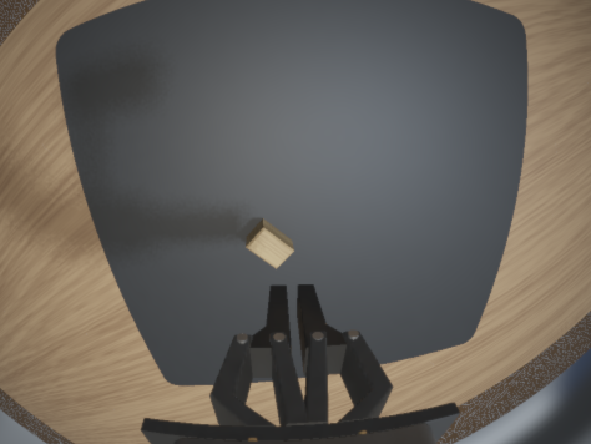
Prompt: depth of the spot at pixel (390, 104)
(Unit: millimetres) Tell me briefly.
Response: 212 mm, roughly.

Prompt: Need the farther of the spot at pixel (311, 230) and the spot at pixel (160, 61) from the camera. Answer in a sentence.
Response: That would be the spot at pixel (311, 230).

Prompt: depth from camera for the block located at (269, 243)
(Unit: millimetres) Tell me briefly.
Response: 225 mm.

